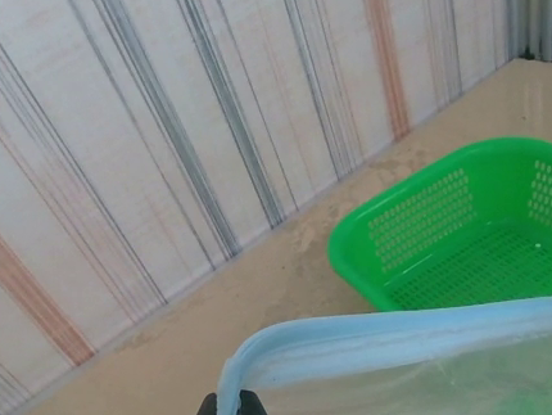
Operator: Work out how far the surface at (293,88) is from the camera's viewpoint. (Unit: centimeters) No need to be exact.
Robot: 72
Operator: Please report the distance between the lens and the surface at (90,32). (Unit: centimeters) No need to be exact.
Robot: 55
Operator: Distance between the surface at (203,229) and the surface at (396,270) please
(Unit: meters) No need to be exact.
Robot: 0.27
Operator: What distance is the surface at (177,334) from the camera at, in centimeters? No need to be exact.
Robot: 64
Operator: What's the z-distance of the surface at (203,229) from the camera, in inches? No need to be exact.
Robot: 28
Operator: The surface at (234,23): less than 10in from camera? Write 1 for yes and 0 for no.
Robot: 0
